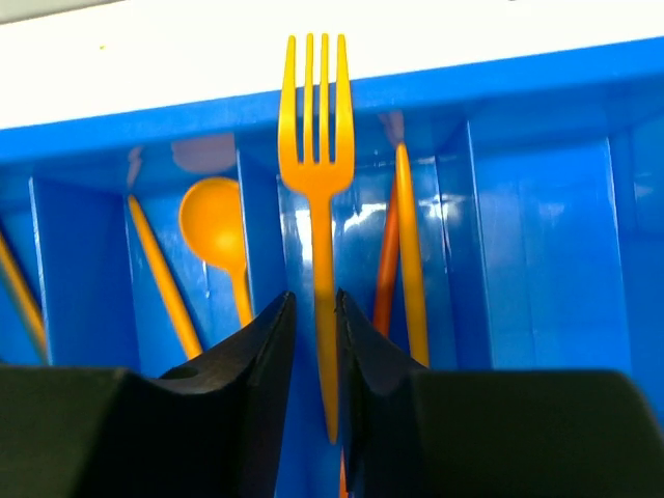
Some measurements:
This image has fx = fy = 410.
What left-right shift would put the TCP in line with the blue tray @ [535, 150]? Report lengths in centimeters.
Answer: 10 centimeters right
